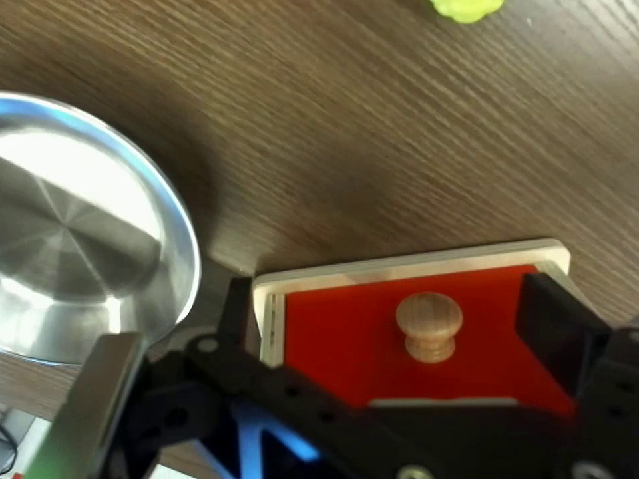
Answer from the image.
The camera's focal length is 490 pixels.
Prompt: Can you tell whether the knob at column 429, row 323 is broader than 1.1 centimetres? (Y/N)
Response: Y

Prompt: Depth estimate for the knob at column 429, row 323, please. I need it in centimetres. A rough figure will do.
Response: 19 centimetres from the camera.

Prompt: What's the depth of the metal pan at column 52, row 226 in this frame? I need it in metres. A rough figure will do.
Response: That's 0.23 metres.

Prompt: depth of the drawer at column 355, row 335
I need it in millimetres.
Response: About 204 millimetres from the camera.

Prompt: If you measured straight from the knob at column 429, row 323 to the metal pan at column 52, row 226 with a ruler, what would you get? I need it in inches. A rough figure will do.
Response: About 7 inches apart.

